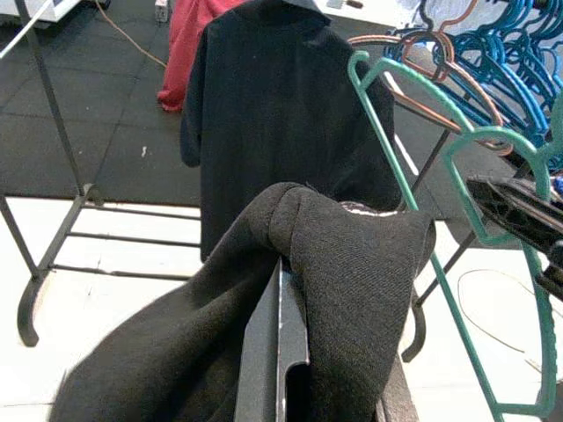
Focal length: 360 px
Order the dark garment seen at <347, 290> and pixel <191, 326> by distance to the camera: which is closest?
=> Of the dark garment seen at <347, 290> and pixel <191, 326>, the shallower in depth is the dark garment seen at <347, 290>.
I want to know how far pixel <308, 243> is from the camera. Round it.
=> In this image, the depth of pixel <308, 243> is roughly 3 inches.
What's the depth of pixel <491, 309> in this frame? Round it.
=> Looking through the camera, pixel <491, 309> is about 48 inches away.
Work out which of pixel <508, 201> and pixel <32, 338> is closer to the camera.
=> Between pixel <508, 201> and pixel <32, 338>, the lens is nearest to pixel <508, 201>.
What's the z-distance of pixel <348, 252> from the camera? Round it.
=> The distance between the camera and pixel <348, 252> comes out to 3 inches.
How far is pixel <508, 201> away from the dark garment seen at <347, 290>? Round it.
=> Between pixel <508, 201> and the dark garment seen at <347, 290>, the distance is 6 inches.
Pixel <318, 235> is less than 7 inches from camera, true? Yes or no?
=> Yes
how far pixel <491, 309> from pixel <308, 243>
Round it.
=> The distance of pixel <491, 309> from pixel <308, 243> is about 54 inches.
